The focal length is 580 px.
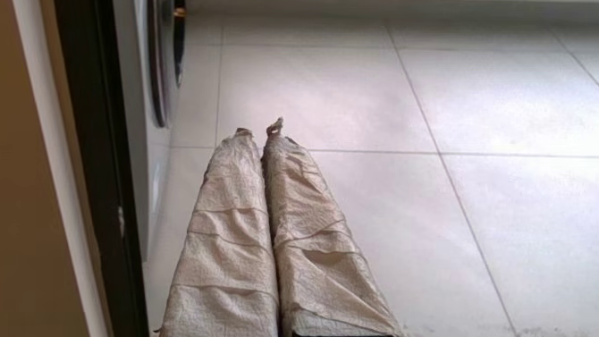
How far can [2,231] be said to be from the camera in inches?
23.06

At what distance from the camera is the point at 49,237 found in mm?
592

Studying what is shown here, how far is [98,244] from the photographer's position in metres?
0.730

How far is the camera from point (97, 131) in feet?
2.021

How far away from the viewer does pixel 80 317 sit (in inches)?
26.78

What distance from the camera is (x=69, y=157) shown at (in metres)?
0.614

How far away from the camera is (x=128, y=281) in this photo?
2.545ft

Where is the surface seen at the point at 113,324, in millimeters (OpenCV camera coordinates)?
(-279, 234, 836)

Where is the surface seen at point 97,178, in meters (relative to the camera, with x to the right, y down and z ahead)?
(-0.238, 0.011, 0.659)

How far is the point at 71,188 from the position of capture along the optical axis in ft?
2.065

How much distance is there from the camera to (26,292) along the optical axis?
64.9cm
